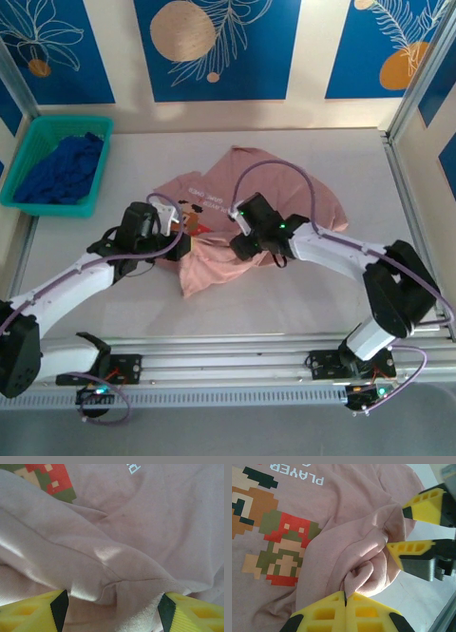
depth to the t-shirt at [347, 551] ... 13.1 cm
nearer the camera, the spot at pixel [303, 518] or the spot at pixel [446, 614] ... the spot at pixel [303, 518]
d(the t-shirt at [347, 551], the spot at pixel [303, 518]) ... 10.3 cm
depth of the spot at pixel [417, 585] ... 32.1 cm
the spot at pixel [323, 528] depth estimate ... 20.9 cm
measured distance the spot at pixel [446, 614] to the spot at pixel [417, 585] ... 12.5 cm
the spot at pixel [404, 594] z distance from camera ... 29.2 cm
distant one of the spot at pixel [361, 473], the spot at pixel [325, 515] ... the spot at pixel [361, 473]
